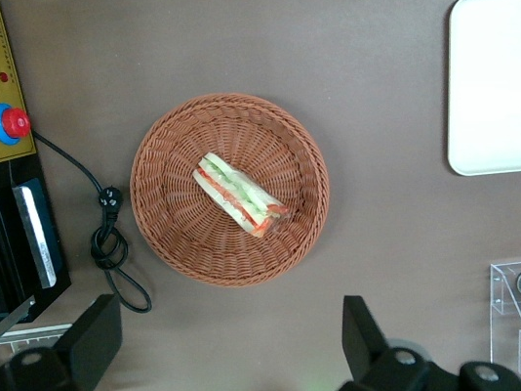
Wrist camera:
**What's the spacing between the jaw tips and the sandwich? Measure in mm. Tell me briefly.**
I estimate 349 mm.

